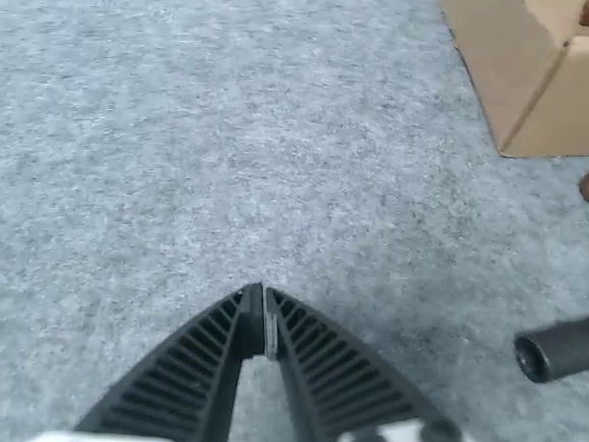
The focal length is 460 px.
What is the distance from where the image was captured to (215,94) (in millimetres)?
251

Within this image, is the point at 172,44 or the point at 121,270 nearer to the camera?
the point at 121,270

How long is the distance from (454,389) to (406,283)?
1.78 inches

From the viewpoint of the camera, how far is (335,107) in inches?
9.82

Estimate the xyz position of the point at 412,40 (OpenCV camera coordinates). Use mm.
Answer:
(71, -109, 279)

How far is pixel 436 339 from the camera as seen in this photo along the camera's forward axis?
0.613 ft

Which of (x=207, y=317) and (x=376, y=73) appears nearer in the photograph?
(x=207, y=317)

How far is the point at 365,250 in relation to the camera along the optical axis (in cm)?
20.6

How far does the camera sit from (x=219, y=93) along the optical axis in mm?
251

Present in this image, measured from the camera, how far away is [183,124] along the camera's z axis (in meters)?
0.239

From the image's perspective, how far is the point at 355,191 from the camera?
0.222m

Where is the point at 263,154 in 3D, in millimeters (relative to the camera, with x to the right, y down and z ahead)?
(-16, -34, 232)

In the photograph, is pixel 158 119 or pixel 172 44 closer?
pixel 158 119

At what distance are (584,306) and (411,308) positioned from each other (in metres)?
0.074

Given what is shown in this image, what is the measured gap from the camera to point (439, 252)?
20.7 centimetres

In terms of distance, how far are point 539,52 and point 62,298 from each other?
0.732 feet

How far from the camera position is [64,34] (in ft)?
0.893

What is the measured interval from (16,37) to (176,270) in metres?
0.186

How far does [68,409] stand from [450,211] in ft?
0.591

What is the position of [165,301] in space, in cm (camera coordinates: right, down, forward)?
(-5.4, 3.4, 19.1)

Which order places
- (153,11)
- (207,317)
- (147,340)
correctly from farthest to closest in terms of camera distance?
(153,11), (147,340), (207,317)

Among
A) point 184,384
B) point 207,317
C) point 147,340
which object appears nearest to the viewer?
point 184,384
